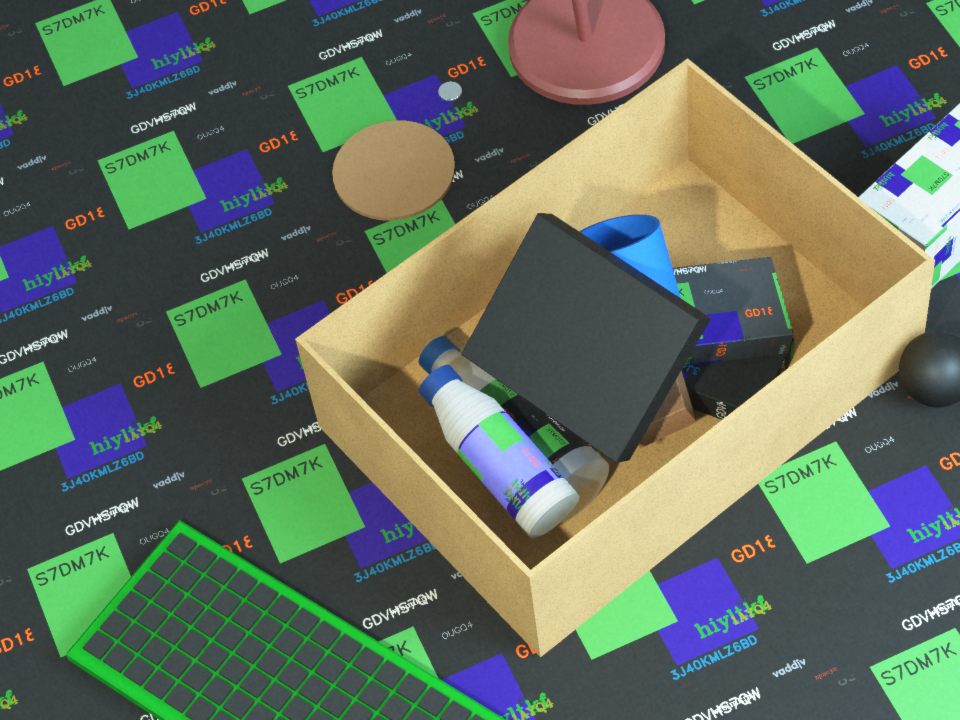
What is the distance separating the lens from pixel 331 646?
161.3 cm

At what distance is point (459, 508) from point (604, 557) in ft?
0.356

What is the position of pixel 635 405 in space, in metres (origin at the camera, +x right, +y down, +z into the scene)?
(0.107, 0.031, 1.567)

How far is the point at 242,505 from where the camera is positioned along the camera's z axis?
169.9cm

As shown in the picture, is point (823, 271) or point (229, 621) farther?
point (823, 271)

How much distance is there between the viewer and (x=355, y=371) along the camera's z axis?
67.23 inches

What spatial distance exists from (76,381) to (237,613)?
25.9 cm

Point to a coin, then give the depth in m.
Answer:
[450,91], 1.900 m

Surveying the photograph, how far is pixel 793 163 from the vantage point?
1.699 meters

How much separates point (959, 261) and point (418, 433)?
1.448ft

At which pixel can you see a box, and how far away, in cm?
[736, 309], 168.4 cm

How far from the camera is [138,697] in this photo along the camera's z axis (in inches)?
63.15

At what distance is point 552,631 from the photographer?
1.595 meters

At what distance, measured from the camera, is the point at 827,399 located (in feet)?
5.440

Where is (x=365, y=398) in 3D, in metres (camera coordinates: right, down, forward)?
(-0.087, 0.029, 1.739)

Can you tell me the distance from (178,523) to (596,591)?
0.317 metres

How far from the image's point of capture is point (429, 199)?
183.7 centimetres

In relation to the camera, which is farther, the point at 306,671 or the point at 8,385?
the point at 8,385
